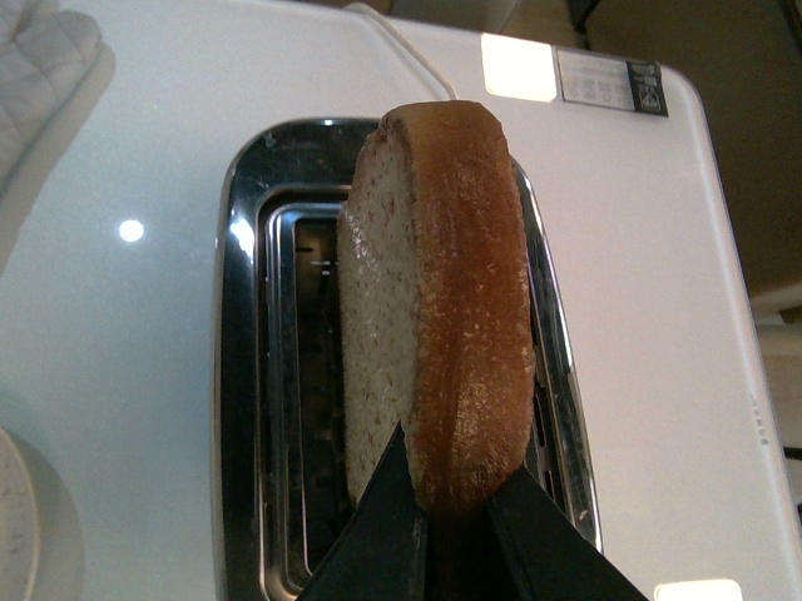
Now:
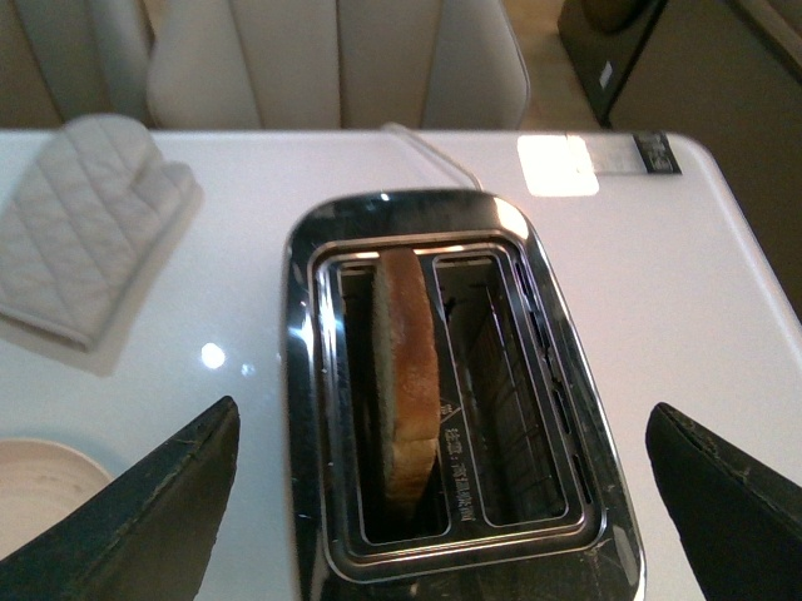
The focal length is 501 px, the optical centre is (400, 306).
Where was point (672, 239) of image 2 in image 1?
[646, 191]
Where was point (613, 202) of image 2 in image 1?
[596, 141]
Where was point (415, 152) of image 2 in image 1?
[386, 46]
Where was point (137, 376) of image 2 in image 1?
[27, 293]
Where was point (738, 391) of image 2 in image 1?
[681, 359]
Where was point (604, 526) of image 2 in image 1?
hidden
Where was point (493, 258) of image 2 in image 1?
hidden
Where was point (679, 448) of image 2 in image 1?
on the gripper
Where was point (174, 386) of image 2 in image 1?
[77, 309]
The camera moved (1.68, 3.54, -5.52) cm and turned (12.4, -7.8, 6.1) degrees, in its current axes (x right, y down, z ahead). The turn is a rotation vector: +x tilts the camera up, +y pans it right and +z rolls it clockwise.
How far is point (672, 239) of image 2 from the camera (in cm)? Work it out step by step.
Match in image 1: (646, 191)
Lens distortion: small
Corrected for the turn = (646, 191) rotated by (-12.4, 7.8, -6.1) degrees = (718, 267)
Shift in x = 718 - 672 = 46 px
Pixels from centre = 718 - 400 = 318 px
Depth = (focal length * move right - pixels from centre * move ahead) / shift = (501 * 1.68 - 318 * (-5.52)) / 46 = (841.68 - (-1755.36)) / 46 = 2597.04 / 46 = 56.5 cm
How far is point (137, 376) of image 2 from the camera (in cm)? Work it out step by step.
Match in image 1: (27, 293)
Lens distortion: small
Corrected for the turn = (27, 293) rotated by (-12.4, 7.8, -6.1) degrees = (122, 433)
Shift in y = 433 - 376 = 57 px
Pixels from centre = 433 - 306 = 127 px
Depth = (focal length * move down - pixels from centre * move ahead) / shift = (501 * 3.54 - 127 * (-5.52)) / 57 = (1773.54 - (-701.04)) / 57 = 2474.58 / 57 = 43.4 cm
